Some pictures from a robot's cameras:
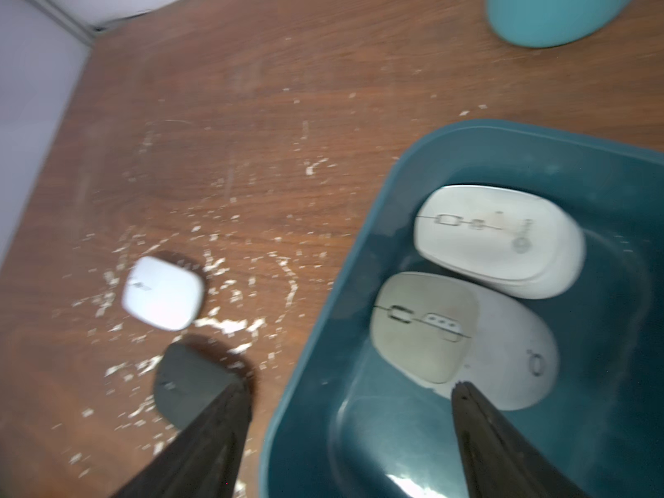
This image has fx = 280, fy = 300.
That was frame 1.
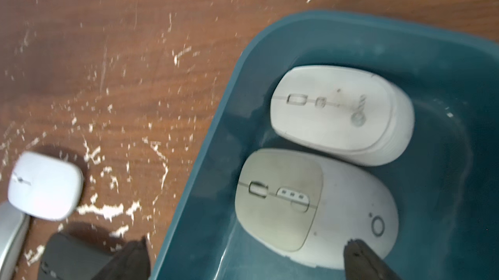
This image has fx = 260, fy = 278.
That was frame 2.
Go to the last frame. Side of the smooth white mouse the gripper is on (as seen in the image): right
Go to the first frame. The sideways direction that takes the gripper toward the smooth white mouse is right.
